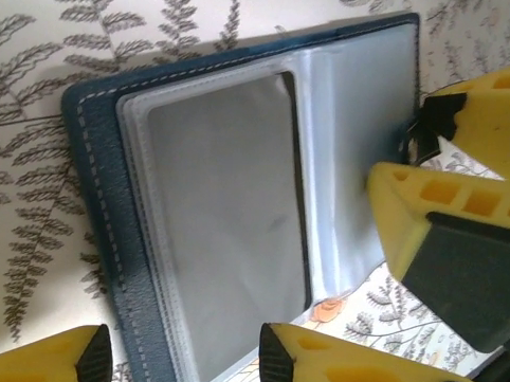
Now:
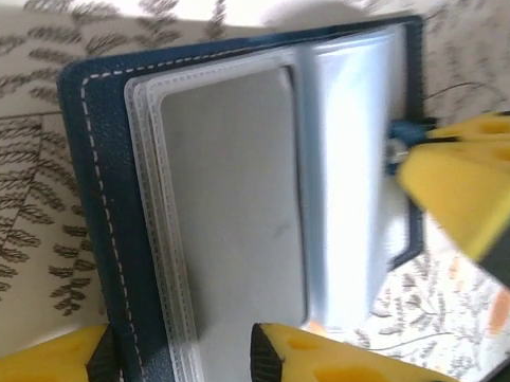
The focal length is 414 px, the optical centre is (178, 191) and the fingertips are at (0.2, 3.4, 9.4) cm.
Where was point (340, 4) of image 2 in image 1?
[344, 8]
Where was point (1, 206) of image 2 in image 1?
[39, 198]
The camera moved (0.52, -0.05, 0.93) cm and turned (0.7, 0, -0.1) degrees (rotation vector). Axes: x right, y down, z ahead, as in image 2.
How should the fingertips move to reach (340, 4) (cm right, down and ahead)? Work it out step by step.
Same point in image 1: (344, 8)
Lens distortion: small
Corrected for the turn = (344, 8) rotated by (-0.7, 0, 0.1) degrees = (343, 14)
Shift in y = 14 - 4 = 10 px
Pixels from centre = 14 - 191 = -177 px
Depth = (focal length × move down - pixels from centre × move ahead) / shift = (414 × (-0.05) - (-177) × 0.93) / 10 = (-20.7 - (-164.61)) / 10 = 143.91 / 10 = 14.4 cm
Right of the camera = (x - centre x) × depth / focal length = (340 - 178) × 14.4 / 414 = 5.6 cm
Down from the camera = (y - centre y) × depth / focal length = (4 - 191) × 14.4 / 414 = -6.5 cm
Offset = (right, down, depth) - fingertips = (5.6, -6.5, 14.4) - (0.2, 3.4, 9.4) = (5.4, -9.9, 5.0) cm
Between the fingers? no
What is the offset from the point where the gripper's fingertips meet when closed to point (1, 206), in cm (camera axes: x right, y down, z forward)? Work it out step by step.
Same point in image 1: (39, 198)
Lens distortion: small
Corrected for the turn = (39, 198) rotated by (-0.7, 0, 0.1) degrees = (39, 203)
Shift in x = 39 - 1 = 38 px
Pixels from centre = 39 - 178 = -139 px
Depth = (focal length × move right - pixels from centre × move ahead) / shift = (414 × 0.52 - (-139) × 0.93) / 38 = (215.28 - (-129.27)) / 38 = 344.55 / 38 = 9.1 cm
Right of the camera = (x - centre x) × depth / focal length = (1 - 178) × 9.1 / 414 = -3.9 cm
Down from the camera = (y - centre y) × depth / focal length = (206 - 191) × 9.1 / 414 = 0.3 cm
Offset = (right, down, depth) - fingertips = (-3.9, 0.3, 9.1) - (0.2, 3.4, 9.4) = (-4.1, -3.1, -0.3) cm
Between the fingers? no
